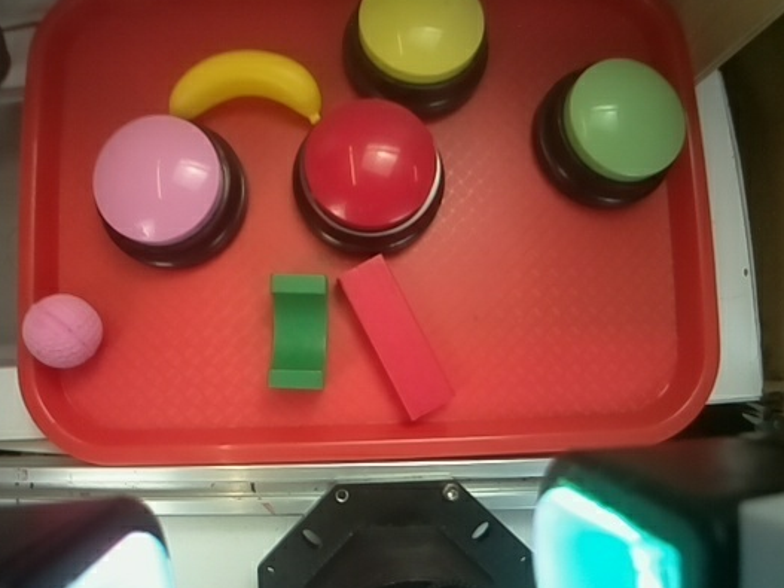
The green arch block is approximately three centimetres in width.
The longest measurement of the green arch block is around six centimetres.
The tray at pixel (576, 375) and the red button at pixel (369, 163) sit about seventeen centimetres from each other.
Width-wise, the red button comes in at eight centimetres.
From the viewpoint of this photo, the red button is twenty-five centimetres away.
From the lens, the tray is about twenty-nine centimetres away.
